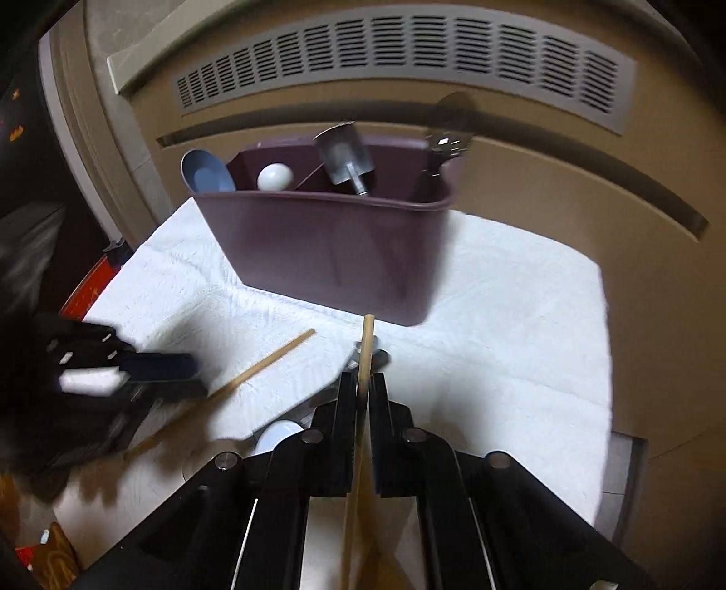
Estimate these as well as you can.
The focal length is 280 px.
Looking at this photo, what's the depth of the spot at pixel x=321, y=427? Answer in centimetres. I'd say 8.6 centimeters.
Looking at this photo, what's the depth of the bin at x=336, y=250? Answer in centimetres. I'd say 16.8 centimeters.
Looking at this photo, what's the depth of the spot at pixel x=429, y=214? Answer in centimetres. I'd say 12.8 centimeters.
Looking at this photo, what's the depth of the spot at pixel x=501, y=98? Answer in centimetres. I'd say 17.1 centimeters.
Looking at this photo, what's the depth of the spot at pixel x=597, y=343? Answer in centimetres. I'd say 17.3 centimeters.
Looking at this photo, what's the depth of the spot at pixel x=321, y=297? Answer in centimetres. I'd say 21.5 centimeters.
